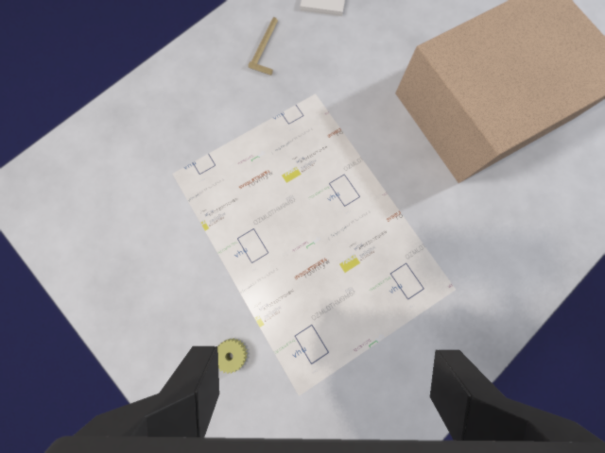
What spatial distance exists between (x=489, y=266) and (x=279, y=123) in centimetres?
30.6

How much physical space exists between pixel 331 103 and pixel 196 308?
0.993 feet

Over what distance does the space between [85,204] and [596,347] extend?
5.149ft

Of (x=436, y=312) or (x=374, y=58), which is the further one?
(x=374, y=58)

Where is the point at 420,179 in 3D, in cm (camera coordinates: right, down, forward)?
(14.5, -5.7, 38.2)

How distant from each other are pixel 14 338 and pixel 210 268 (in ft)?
4.131

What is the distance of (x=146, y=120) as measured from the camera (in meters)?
0.401

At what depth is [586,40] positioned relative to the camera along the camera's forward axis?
1.080ft

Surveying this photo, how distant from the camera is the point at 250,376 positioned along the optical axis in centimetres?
33.6

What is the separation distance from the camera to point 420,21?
17.00 inches

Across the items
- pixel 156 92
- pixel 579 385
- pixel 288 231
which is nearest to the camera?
pixel 288 231

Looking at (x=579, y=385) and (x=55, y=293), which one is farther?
(x=579, y=385)

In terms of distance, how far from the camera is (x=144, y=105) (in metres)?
0.406

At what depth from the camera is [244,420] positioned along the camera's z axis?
32.7 centimetres

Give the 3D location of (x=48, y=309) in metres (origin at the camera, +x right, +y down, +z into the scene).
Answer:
(-0.935, 0.305, 1.147)

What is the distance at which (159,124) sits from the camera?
1.313 feet

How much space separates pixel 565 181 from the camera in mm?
381
